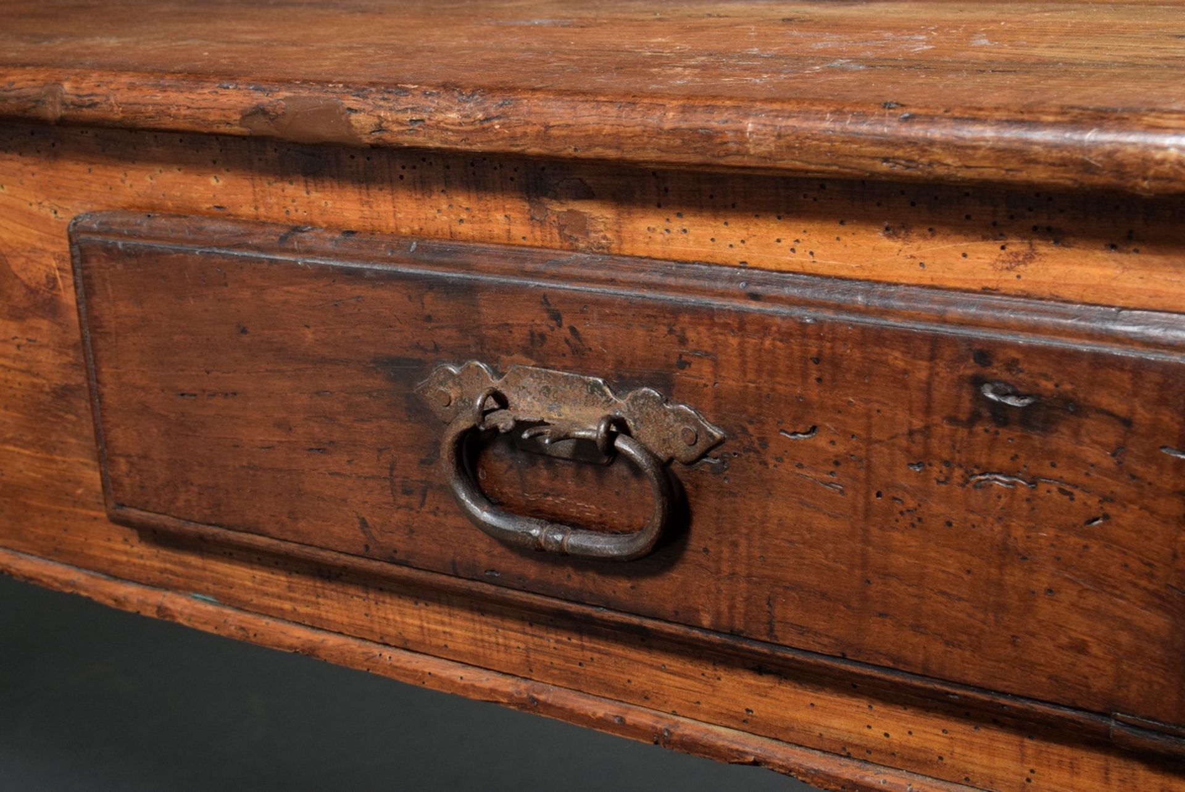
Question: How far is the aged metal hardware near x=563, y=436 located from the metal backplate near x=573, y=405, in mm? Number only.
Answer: 13

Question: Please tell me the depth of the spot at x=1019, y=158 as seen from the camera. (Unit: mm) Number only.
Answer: 738

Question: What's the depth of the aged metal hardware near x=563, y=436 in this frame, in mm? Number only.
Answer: 840

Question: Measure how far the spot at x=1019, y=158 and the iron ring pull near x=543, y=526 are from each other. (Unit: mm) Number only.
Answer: 241

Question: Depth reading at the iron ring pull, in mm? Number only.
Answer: 853

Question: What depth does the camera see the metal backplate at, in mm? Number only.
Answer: 840

